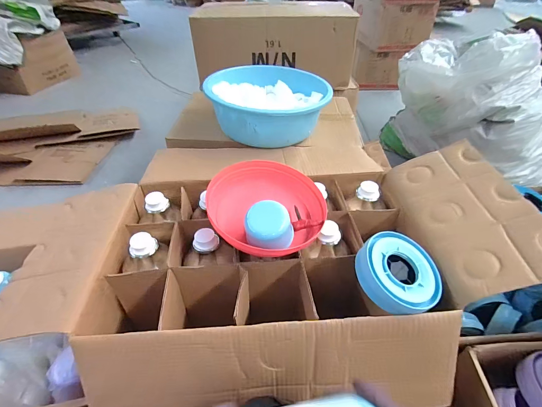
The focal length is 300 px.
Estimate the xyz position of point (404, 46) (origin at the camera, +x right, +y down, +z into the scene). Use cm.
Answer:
(97.7, -114.7, 218.8)

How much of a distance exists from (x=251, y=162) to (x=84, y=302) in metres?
0.374

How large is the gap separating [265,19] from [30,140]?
153.7 centimetres

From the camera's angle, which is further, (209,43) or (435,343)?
(209,43)

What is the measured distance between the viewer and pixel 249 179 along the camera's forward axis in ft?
1.961

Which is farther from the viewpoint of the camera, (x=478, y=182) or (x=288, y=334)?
(x=478, y=182)

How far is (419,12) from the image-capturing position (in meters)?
2.054

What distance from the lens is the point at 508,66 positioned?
1.118 metres

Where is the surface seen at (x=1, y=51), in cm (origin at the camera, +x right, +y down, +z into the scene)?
(-186.4, -105.4, 207.3)

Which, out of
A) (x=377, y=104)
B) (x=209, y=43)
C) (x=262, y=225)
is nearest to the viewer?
(x=262, y=225)

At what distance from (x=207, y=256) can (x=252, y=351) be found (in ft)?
0.663

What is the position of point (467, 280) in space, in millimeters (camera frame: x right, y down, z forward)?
(308, 120, 469)

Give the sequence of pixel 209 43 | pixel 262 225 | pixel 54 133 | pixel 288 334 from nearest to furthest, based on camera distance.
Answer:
pixel 288 334 < pixel 262 225 < pixel 209 43 < pixel 54 133

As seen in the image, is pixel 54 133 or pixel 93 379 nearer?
pixel 93 379

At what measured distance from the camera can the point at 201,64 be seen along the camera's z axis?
106.8 centimetres

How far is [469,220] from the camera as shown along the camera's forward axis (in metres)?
0.530

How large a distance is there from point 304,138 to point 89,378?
69.7 centimetres

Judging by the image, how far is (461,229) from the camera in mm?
524

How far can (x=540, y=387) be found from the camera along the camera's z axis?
0.521 m

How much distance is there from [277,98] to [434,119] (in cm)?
83.6

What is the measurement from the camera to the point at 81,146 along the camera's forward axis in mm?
1707

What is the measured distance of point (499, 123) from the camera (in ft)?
3.867

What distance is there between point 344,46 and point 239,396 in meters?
1.085
